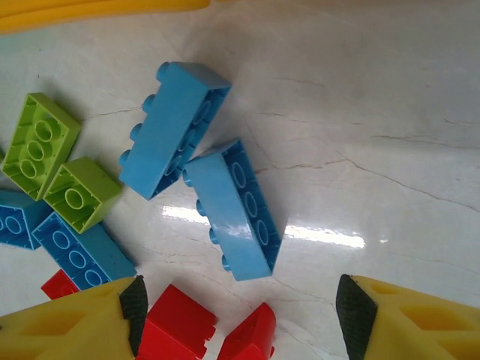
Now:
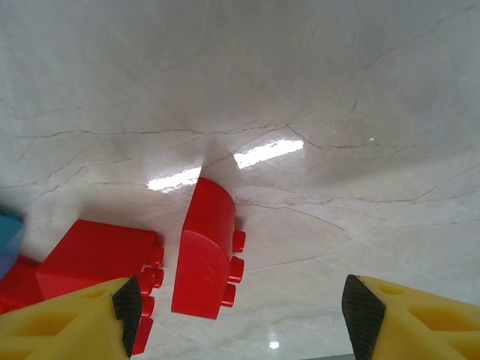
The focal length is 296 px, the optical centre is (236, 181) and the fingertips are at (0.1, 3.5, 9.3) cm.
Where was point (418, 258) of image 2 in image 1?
out of view
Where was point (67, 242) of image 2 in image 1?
[162, 300]
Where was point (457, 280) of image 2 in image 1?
out of view
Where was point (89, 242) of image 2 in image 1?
[175, 306]
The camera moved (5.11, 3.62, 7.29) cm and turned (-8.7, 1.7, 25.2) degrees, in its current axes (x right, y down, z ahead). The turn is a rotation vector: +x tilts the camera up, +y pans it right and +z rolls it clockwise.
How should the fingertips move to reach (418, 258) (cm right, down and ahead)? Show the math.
In image 1: out of view, so can't triangulate
Depth by eye ≈ 13.7 cm
Right of the camera = (x - centre x) · depth / focal length = (418 - 236) · 13.7 / 296 = 8.4 cm
Down from the camera = (y - centre y) · depth / focal length = (258 - 181) · 13.7 / 296 = 3.6 cm
From the fingertips = (right, down, depth) - fingertips = (8.4, 3.6, 13.7) - (0.1, 3.5, 9.3) = (8.3, 0.1, 4.4) cm
Between the fingers? no
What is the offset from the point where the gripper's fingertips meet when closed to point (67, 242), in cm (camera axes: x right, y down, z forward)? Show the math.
In image 1: (162, 300)
Lens distortion: small
With the camera's turn undone = (162, 300) rotated by (8.7, -1.7, -25.2) degrees = (203, 273)
Parallax in x = 203 - 67 = 136 px
Pixels from centre = 203 - 236 = -33 px
Depth = (focal length · move right - pixels from centre · move ahead) / parallax = (296 · 5.11 - (-33) · 7.29) / 136 = (1512.56 - (-240.57)) / 136 = 1753.13 / 136 = 12.9 cm
Right of the camera = (x - centre x) · depth / focal length = (67 - 236) · 12.9 / 296 = -7.4 cm
Down from the camera = (y - centre y) · depth / focal length = (242 - 181) · 12.9 / 296 = 2.7 cm
From the fingertips = (right, down, depth) - fingertips = (-7.4, 2.7, 12.9) - (0.1, 3.5, 9.3) = (-7.5, -0.8, 3.6) cm
Between the fingers? no
